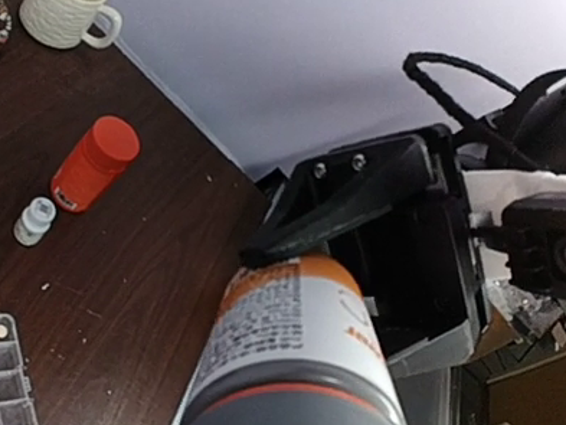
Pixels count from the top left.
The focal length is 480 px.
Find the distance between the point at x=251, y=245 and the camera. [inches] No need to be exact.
6 inches

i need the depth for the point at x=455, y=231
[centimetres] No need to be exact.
19 centimetres

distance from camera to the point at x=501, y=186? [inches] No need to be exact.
7 inches

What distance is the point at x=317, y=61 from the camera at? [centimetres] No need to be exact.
68 centimetres

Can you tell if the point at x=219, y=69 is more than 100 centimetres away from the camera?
no

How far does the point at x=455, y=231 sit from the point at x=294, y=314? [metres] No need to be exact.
0.10 metres

